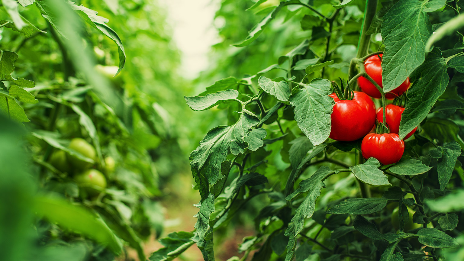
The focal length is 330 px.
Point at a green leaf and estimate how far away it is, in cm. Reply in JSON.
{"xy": [304, 209], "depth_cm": 40.0}
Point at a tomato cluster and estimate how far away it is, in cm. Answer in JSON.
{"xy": [365, 116], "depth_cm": 43.7}
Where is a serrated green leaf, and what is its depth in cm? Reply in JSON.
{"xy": [423, 91], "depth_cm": 40.5}
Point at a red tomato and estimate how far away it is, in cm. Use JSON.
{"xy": [377, 77], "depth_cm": 44.8}
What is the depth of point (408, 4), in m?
0.41
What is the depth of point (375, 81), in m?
0.45
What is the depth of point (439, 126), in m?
0.52
